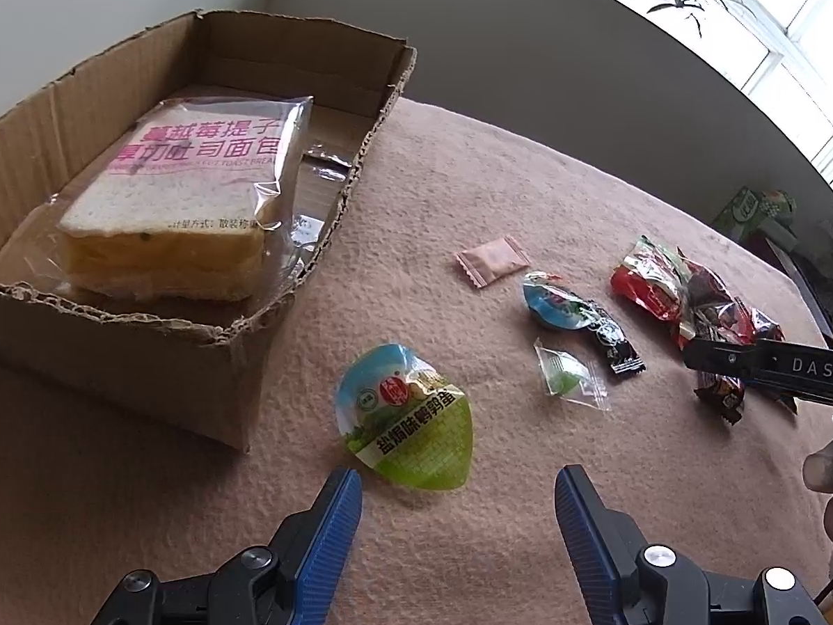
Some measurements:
1. Looking at the picture, what's the actual width of the green egg snack packet seen at [404, 420]?
5.2 cm
2. Need the closer of the green egg snack packet seen at [404, 420] and the cardboard box to the camera.
the cardboard box
3. Estimate the true distance between the green egg snack packet seen at [404, 420] and the cardboard box seen at [195, 376].
6.7 cm
